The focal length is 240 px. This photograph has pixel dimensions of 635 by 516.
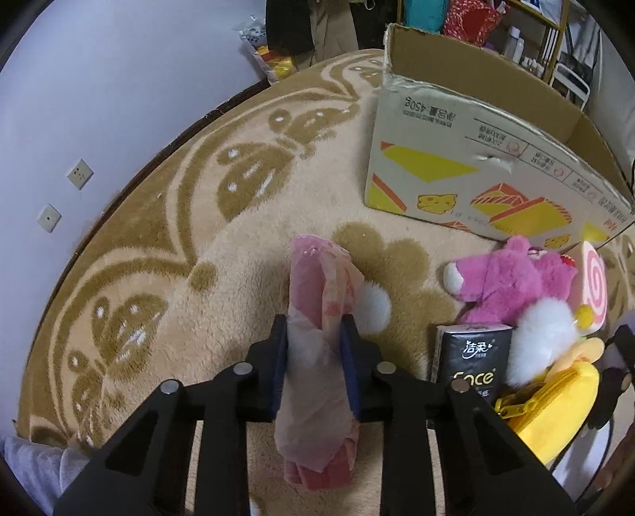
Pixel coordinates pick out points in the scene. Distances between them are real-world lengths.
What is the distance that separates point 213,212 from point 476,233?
0.229 meters

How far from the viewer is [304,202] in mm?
189

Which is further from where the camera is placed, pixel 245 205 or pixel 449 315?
pixel 245 205

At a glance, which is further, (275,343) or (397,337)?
(397,337)

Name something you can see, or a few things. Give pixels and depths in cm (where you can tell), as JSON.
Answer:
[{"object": "yellow zip pouch", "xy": [551, 409]}, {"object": "pink wrapped soft packet", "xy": [317, 313], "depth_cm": 10.9}, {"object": "open cardboard box", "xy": [468, 158], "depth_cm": 10.8}, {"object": "pink plush bear", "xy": [512, 278], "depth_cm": 11.2}, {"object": "black tissue pack", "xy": [472, 357], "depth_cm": 10.5}]

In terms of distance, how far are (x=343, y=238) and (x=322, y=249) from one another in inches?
2.18

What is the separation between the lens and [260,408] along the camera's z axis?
0.060 m

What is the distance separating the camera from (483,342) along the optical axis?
0.105 metres

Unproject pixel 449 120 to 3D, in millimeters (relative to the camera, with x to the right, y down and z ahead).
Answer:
(65, -67, 91)

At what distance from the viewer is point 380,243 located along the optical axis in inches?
6.83

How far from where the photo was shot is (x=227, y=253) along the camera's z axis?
0.571 ft

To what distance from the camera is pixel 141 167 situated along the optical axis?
78.8 centimetres

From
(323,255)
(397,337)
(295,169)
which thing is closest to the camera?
(323,255)

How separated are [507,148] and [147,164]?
3.687ft

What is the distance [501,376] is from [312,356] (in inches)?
4.43

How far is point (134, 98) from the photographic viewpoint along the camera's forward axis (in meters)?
0.572

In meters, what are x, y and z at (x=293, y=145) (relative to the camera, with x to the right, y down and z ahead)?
(-0.021, -0.119, 0.237)

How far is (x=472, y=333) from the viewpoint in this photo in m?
0.108
